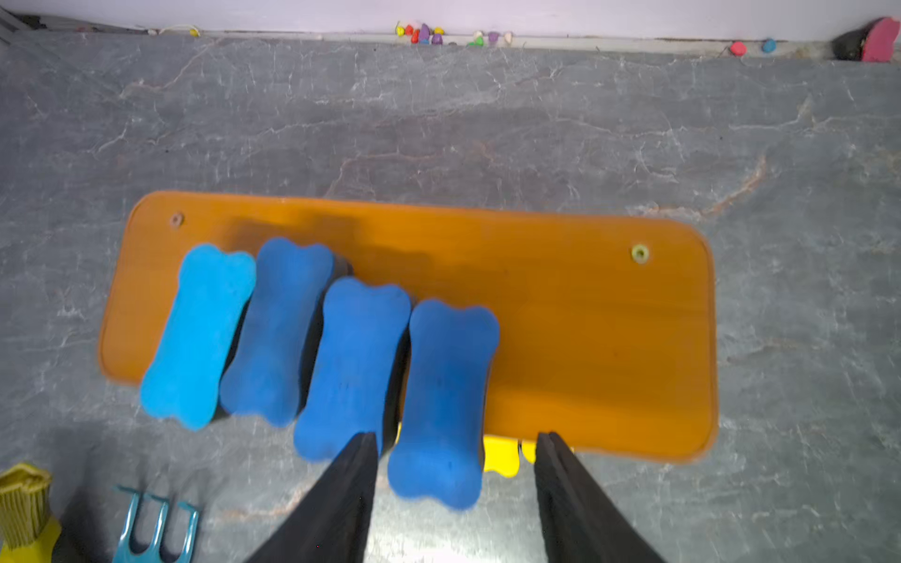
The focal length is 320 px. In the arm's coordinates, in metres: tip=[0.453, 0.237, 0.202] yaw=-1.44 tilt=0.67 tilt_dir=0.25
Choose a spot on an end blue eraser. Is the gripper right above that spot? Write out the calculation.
End blue eraser: pixel (444, 399)
Spot straight below the gripper: (460, 432)
Gap right in the image ≈ -0.006 m
Gap up in the image ≈ 0.011 m
Image right, in the arm's axes = (cos(yaw), sin(yaw)) = (cos(-1.44), sin(-1.44)) = (0.130, -0.991)
Image up, in the arm's axes = (-sin(yaw), cos(yaw)) = (0.991, 0.130)
Move = gap right · image right + gap up · image up = -0.006 · (0.130, -0.991) + 0.011 · (0.991, 0.130) = (0.010, 0.007) m
Goal = tip + move = (0.453, 0.237) + (0.010, 0.007) = (0.463, 0.244) m
Length of the move = √(0.010² + 0.007²) = 0.012 m
Lined up (within 0.02 m)? 0.012 < 0.02, so yes
